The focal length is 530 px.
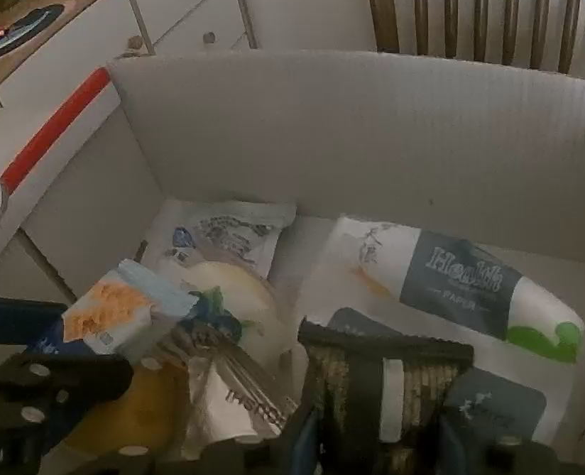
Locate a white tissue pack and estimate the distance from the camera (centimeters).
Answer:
[447, 285], 18.9 centimeters

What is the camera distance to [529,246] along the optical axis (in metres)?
0.26

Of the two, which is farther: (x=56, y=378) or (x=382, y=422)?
(x=56, y=378)

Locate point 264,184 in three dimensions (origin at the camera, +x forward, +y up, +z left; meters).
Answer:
(0.303, 0.031, 0.016)

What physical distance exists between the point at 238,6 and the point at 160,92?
85.3 centimetres

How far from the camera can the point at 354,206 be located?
289 millimetres

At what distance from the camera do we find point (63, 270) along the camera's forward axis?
0.27 meters

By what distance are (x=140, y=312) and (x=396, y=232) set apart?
0.10 meters

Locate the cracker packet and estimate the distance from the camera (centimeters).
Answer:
(121, 310), 20.2 centimeters

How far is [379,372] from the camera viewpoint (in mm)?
125

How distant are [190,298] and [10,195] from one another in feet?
0.35

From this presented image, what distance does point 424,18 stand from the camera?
89.4cm

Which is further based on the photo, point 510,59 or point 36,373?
point 510,59

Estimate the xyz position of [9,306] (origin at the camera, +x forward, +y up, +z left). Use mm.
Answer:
(187, -24, 113)

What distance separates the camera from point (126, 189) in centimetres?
31.2

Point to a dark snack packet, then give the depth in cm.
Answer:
(383, 385), 12.3 cm

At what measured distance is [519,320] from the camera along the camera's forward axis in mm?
171

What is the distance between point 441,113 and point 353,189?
7.3cm

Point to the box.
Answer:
[390, 143]

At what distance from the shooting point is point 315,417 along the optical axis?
0.12m

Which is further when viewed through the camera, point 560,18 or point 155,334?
point 560,18
